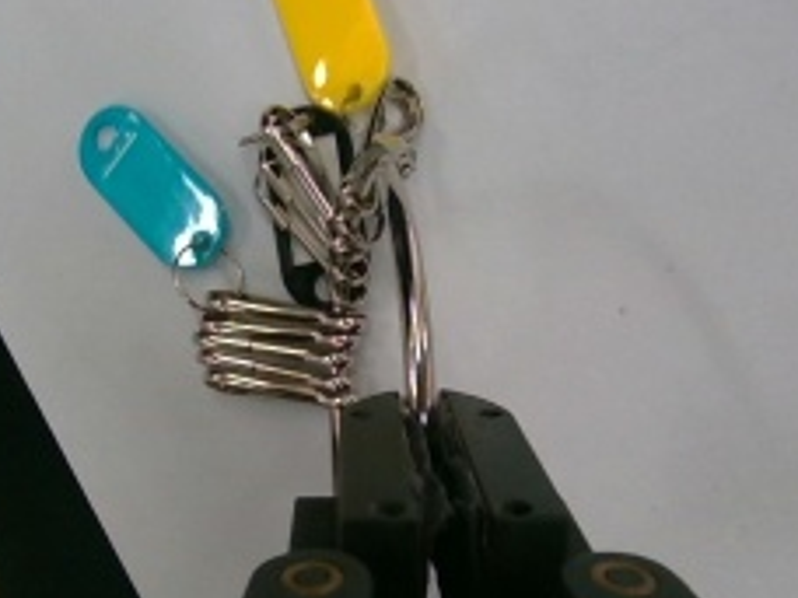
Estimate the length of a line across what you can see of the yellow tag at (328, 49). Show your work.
Real size ≈ 2.0 cm
Endpoints: (296, 60), (383, 31)
Size in pixels = √((383 − 296)² + (60 − 31)²) = 92 px
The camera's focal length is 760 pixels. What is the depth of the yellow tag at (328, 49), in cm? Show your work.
Depth = focal length × real size / size in pixels = 760 × 2.0 / 92 = 16.5 cm
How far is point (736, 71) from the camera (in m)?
0.162
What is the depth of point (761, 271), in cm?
16.5
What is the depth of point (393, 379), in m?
0.184
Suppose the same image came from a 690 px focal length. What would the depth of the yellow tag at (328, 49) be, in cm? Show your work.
Depth = focal length × real size / size in pixels = 690 × 2.0 / 92 = 15.0 cm
